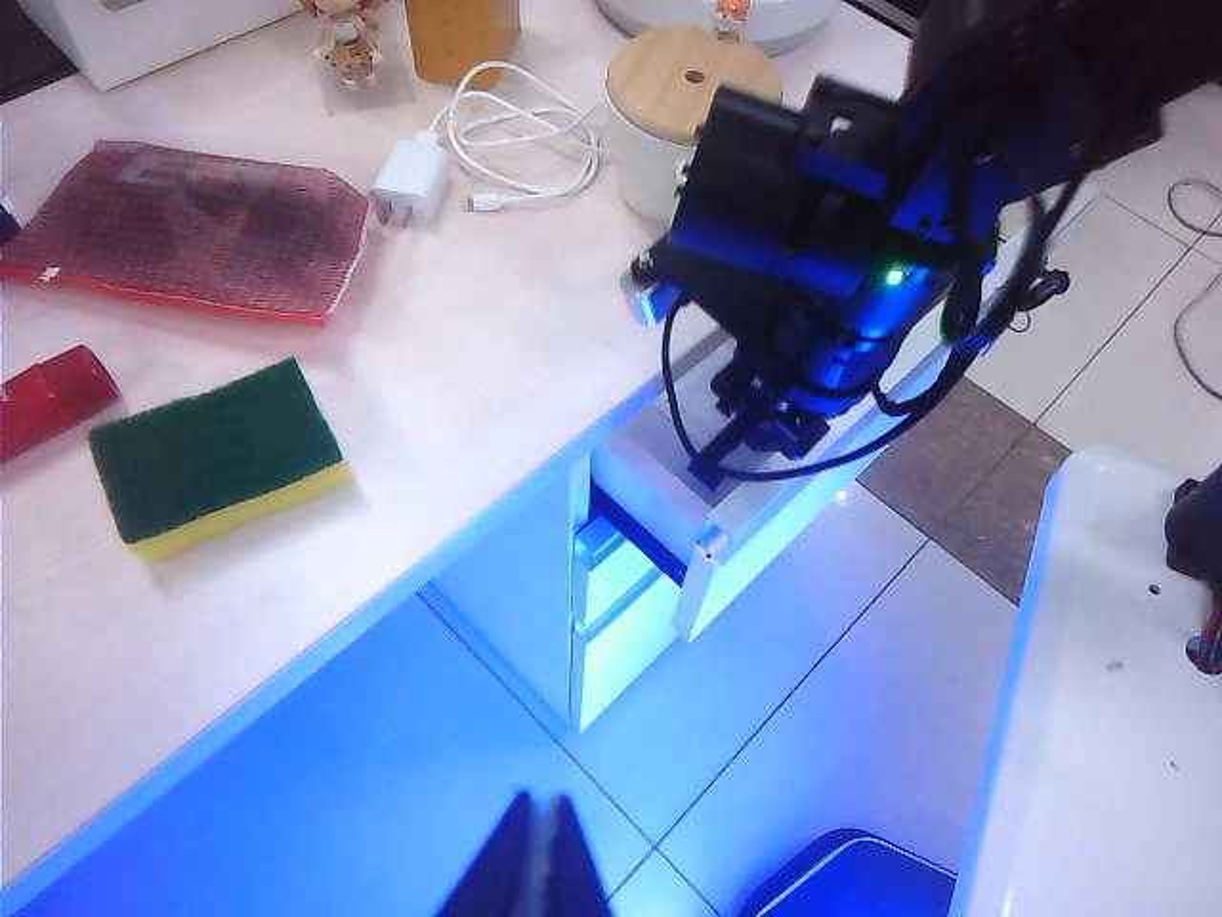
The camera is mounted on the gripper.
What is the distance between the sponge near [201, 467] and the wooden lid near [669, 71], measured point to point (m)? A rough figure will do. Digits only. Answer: 0.34
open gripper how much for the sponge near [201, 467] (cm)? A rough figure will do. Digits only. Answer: 7
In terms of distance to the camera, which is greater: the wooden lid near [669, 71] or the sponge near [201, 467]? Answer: wooden lid
